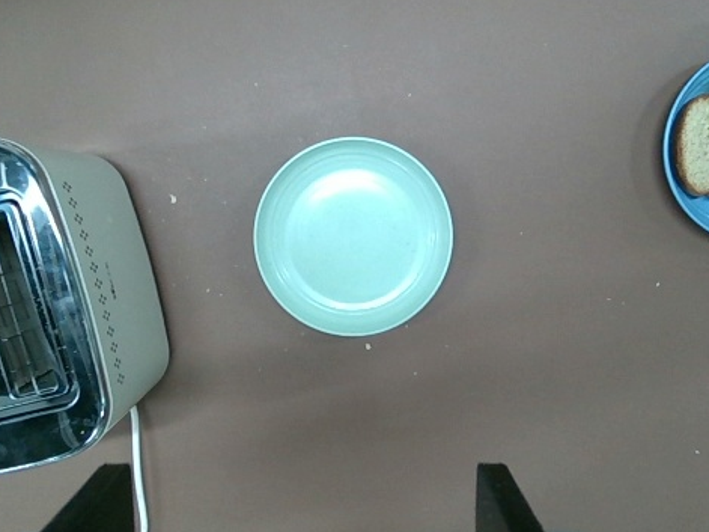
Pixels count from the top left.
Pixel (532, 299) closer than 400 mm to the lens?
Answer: No
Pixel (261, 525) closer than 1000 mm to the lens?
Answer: Yes
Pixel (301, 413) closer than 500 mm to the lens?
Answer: No
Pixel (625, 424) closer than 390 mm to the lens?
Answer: No
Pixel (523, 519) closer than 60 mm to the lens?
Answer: No
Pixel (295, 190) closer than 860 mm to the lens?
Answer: Yes
